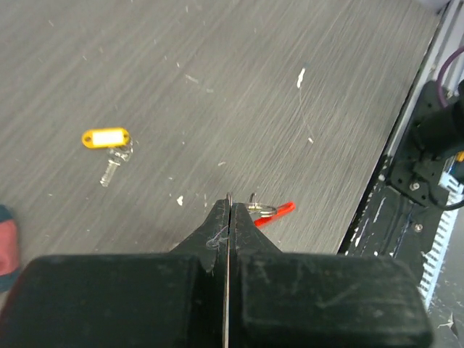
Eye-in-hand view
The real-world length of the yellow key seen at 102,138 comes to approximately two inches.
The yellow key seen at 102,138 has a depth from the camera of twelve inches.
